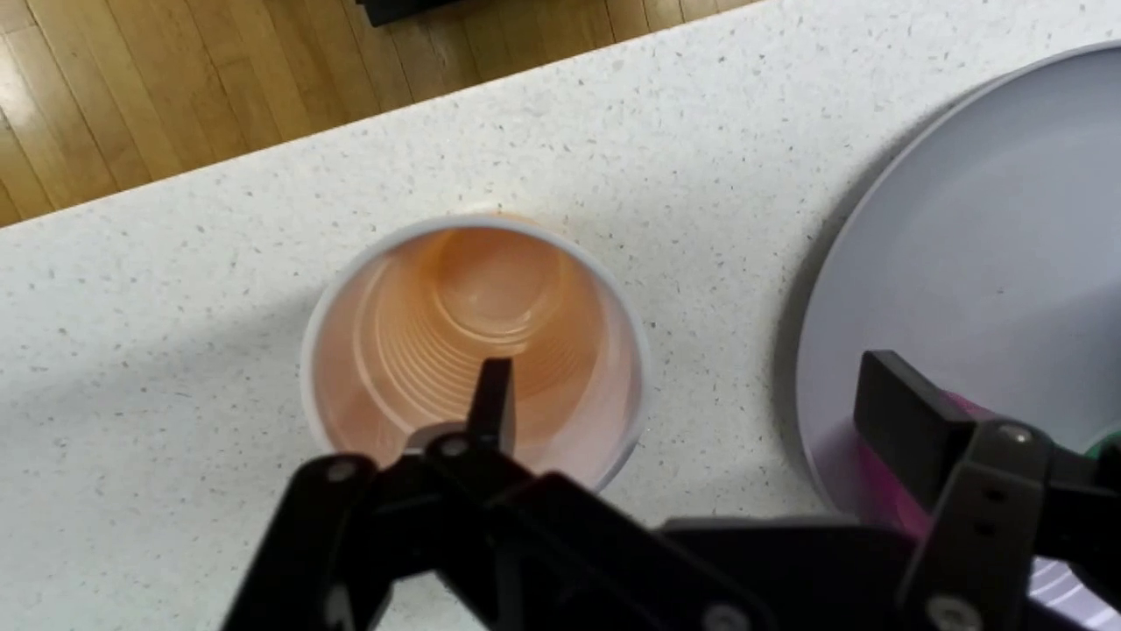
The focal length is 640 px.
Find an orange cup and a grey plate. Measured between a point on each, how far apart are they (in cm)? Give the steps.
Orange cup: at (473, 287), depth: about 27.7 cm
Grey plate: at (970, 277), depth: about 29.1 cm
Offset in the image plane: about 22.4 cm
Depth offset = 29.1 - 27.7 = 1.4 cm
Distance = sqrt(offset in the image plane^2 + depth offset^2) = sqrt(22.4^2 + 1.4^2) = 22.4 cm
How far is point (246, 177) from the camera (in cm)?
26.5
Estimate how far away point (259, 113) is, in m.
1.071
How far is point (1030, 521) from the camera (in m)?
0.083
